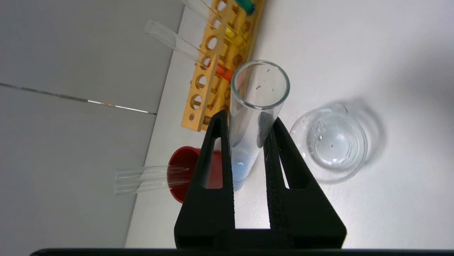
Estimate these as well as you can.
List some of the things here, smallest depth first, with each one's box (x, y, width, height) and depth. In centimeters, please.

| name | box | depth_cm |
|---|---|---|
| clear glass test tube | [145, 20, 88, 62] | 26.2 |
| clear glass beaker | [290, 98, 96, 86] | 29.7 |
| wooden test tube rack | [182, 0, 84, 132] | 33.1 |
| red plastic cup | [167, 146, 55, 57] | 36.5 |

